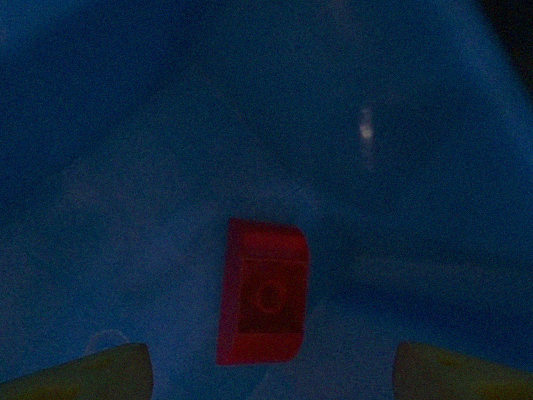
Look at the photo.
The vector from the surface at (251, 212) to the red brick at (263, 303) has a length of 42mm.
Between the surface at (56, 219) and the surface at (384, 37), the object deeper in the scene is the surface at (56, 219).
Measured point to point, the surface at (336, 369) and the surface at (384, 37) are 122mm apart.
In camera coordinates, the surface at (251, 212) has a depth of 180mm.
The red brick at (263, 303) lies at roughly 158mm from the camera.
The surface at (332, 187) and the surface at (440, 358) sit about 92mm from each other.
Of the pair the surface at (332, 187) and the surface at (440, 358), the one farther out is the surface at (332, 187).
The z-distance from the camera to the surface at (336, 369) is 155mm.
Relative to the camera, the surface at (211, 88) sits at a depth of 171mm.
